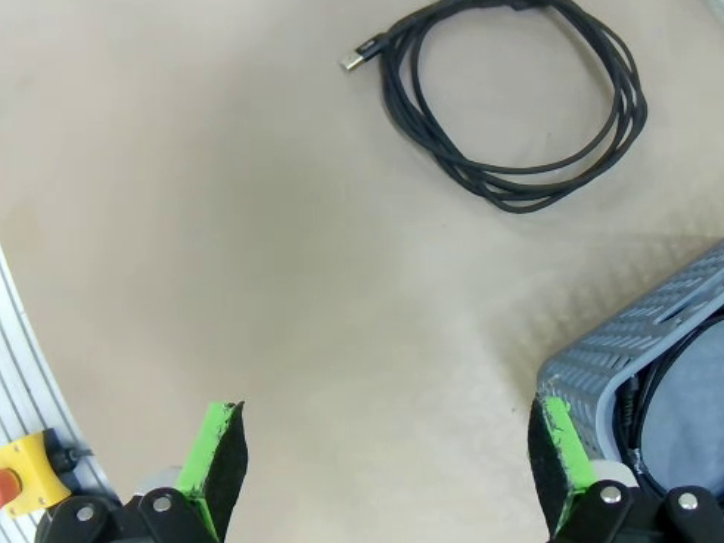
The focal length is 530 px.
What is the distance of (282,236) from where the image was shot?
34.4cm

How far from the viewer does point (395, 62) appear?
0.336m

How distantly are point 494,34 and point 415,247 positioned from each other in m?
0.164

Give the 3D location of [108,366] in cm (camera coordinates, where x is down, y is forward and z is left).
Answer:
(6.7, 34.3, 17.9)

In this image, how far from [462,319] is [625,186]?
0.151 metres

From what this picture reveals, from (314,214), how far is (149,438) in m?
0.193

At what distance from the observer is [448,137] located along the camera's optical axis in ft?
1.131

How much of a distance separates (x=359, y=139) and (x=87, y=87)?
213mm

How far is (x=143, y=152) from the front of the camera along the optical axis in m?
0.349

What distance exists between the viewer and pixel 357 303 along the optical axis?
1.121 ft

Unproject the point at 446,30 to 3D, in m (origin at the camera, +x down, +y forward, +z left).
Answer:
(-0.170, 0.348, -0.058)

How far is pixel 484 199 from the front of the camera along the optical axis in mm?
343

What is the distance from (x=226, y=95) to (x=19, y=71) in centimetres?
19.3

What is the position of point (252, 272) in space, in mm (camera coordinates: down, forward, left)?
(1, 344, 71)

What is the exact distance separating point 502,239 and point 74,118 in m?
0.323

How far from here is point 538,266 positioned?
0.340 m

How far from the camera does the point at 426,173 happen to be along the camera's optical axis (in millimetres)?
344

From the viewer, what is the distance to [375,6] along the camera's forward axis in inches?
13.77

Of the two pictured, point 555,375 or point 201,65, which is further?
point 201,65
